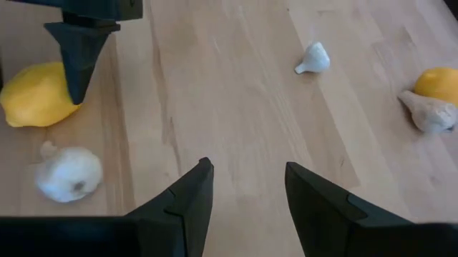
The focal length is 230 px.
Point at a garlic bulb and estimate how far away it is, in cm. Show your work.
Pixel: (315, 63)
Edge pixels: (310, 44), (312, 72)
Span in the image = √((312 - 310)² + (72 - 44)²) = 28 px
Physical span ≈ 3.4 cm
Depth = focal length · physical span / span in the image = 230 · 3.4 / 28 = 27.9 cm
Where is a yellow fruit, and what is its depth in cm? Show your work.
Pixel: (36, 101)
Edge pixels: (25, 68), (47, 125)
Span in the image = √((47 - 25)² + (125 - 68)²) = 61 px
Physical span ≈ 5.2 cm
Depth = focal length · physical span / span in the image = 230 · 5.2 / 61 = 19.6 cm
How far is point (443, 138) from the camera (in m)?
0.298
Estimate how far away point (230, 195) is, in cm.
23.1
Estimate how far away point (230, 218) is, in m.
0.223
